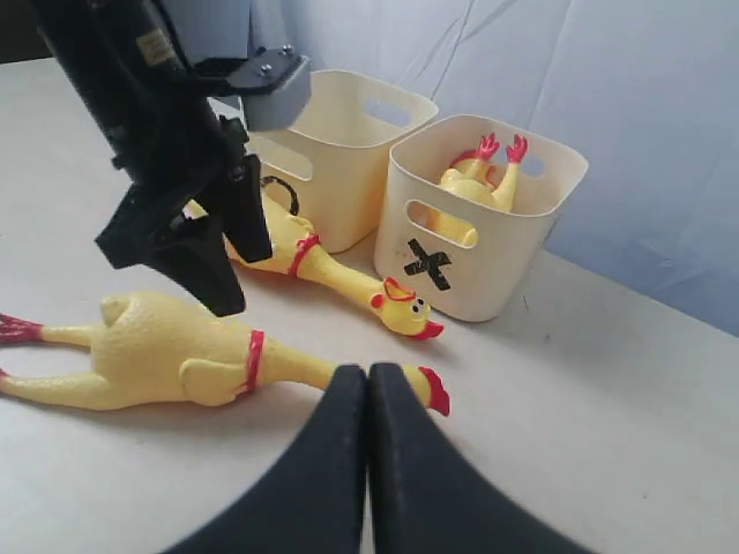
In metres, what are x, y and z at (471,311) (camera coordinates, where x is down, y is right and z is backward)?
(0.061, 0.108, -0.590)

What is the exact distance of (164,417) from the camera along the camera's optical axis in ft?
1.45

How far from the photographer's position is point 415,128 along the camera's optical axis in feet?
2.17

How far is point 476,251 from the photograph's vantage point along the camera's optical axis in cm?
54.4

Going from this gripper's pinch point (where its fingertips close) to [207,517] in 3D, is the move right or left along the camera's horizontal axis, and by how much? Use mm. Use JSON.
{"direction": "left", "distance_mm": 106}

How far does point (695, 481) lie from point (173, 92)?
501 millimetres

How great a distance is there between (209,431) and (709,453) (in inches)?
17.08

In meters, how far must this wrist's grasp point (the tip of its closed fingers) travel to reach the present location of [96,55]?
0.20

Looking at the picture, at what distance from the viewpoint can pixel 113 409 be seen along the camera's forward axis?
0.43m

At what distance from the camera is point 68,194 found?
2.200ft

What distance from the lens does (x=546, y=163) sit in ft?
2.35

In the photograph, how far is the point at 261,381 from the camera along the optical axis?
451 mm

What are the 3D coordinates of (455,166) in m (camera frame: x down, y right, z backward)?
(-0.114, 0.116, -0.751)

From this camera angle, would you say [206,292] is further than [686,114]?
No

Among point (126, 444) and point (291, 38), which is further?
point (291, 38)

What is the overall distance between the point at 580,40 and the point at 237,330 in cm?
61.5

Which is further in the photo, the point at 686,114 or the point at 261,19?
the point at 261,19

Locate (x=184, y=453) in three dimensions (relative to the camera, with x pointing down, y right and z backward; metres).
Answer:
(0.146, -0.134, -0.418)

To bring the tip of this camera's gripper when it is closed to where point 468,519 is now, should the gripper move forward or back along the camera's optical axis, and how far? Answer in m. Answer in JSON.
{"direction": "back", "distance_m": 0.056}

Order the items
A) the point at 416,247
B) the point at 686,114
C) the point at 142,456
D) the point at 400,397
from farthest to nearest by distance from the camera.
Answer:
1. the point at 686,114
2. the point at 416,247
3. the point at 142,456
4. the point at 400,397

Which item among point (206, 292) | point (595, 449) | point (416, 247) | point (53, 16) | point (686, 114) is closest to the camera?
point (53, 16)

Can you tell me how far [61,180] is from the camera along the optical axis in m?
0.69

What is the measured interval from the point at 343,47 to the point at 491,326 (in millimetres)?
632

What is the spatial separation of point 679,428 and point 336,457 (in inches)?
21.76

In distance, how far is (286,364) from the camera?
0.45 meters

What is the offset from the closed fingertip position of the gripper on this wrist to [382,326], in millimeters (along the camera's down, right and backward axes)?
(42, 16, -454)

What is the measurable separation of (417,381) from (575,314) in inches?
11.31
